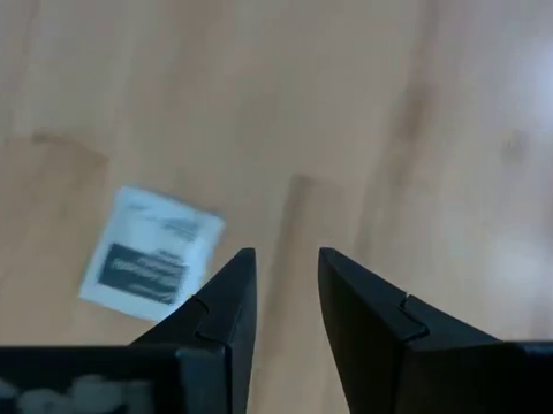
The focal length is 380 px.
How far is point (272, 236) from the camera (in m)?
0.189
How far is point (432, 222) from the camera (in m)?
0.206
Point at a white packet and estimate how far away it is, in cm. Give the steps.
Position in the image: (160, 237)
Opposite edges: (129, 314), (174, 200)
Size in pixels = sqrt((174 - 129)^2 + (314 - 200)^2) = 123 px
Actual size ≈ 5.7 cm
Distance = focal length * actual size / size in pixels = 380 * 5.7 / 123 = 17.6 cm
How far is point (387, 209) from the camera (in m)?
0.201
